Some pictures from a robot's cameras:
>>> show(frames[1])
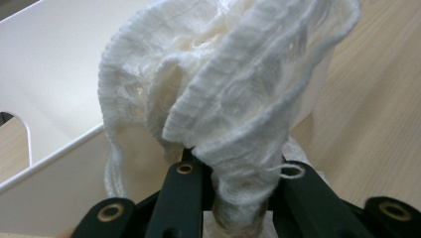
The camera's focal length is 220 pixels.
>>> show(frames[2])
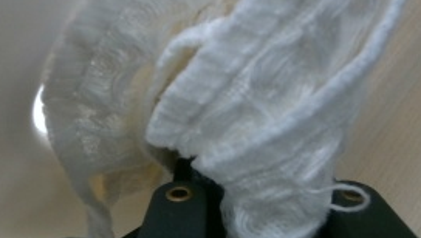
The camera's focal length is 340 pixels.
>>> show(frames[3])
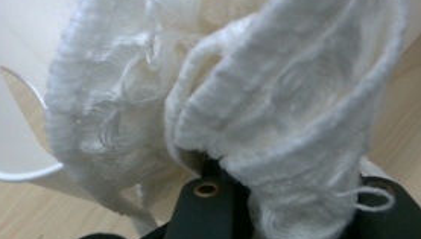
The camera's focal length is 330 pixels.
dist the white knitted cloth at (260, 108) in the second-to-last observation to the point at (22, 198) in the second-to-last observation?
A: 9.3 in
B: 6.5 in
B
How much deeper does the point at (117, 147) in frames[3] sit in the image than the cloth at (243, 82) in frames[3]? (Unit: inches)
1.0 in
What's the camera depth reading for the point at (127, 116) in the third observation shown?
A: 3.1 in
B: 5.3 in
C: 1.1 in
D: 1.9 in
A
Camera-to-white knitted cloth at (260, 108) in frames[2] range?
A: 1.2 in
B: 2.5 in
B
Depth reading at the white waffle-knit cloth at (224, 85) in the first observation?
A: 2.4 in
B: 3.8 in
A
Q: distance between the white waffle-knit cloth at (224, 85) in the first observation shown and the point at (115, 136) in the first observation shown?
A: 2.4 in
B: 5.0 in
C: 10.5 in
A
